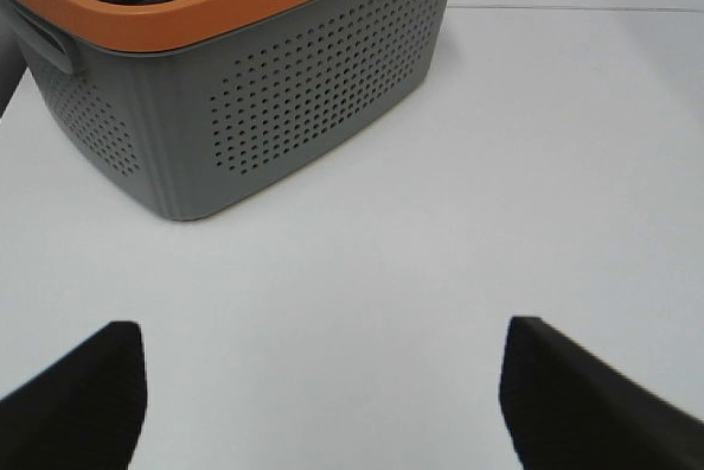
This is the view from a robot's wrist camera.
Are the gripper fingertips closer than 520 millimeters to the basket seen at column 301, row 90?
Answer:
yep
